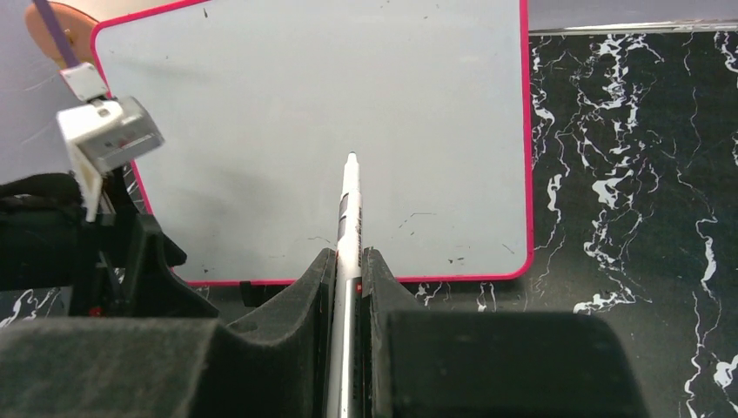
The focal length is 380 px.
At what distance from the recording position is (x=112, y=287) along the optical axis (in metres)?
0.24

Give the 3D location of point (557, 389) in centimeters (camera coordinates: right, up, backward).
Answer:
(1.5, -1.4, -3.0)

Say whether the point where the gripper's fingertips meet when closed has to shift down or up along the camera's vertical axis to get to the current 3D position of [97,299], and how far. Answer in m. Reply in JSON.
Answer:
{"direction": "down", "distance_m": 0.040}

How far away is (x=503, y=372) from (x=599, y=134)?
0.52 meters

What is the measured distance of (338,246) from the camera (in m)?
0.14

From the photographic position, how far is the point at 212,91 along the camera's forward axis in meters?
0.37

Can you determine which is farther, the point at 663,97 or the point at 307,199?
the point at 663,97

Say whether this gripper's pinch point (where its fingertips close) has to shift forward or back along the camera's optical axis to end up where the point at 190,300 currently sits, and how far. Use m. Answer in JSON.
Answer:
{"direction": "forward", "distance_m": 0.127}

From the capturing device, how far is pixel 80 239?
23.4 centimetres

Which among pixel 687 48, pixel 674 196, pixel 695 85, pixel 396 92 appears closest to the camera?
pixel 396 92

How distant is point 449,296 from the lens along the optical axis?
399mm

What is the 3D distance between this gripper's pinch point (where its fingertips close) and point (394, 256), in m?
0.24

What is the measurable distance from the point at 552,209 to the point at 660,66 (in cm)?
27.0

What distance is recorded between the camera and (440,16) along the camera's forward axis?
0.30m

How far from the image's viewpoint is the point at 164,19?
35.4 centimetres

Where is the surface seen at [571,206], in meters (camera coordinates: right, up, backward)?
(0.224, 0.007, -0.418)

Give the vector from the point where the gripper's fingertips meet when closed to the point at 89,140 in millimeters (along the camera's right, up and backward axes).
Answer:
(-152, 59, -63)

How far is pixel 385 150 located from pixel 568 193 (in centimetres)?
22.9

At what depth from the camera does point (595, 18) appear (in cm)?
57.0

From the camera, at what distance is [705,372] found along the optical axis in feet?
1.01

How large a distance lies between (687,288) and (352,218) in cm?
36.1

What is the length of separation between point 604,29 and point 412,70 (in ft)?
1.39

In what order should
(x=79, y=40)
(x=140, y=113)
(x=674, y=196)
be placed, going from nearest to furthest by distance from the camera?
(x=140, y=113)
(x=674, y=196)
(x=79, y=40)

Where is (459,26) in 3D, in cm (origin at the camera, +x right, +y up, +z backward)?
(7.2, 15.0, -30.1)

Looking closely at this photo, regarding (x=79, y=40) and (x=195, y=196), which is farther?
(x=79, y=40)

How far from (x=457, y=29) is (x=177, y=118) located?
0.942 feet

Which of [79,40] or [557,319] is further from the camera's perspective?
[79,40]
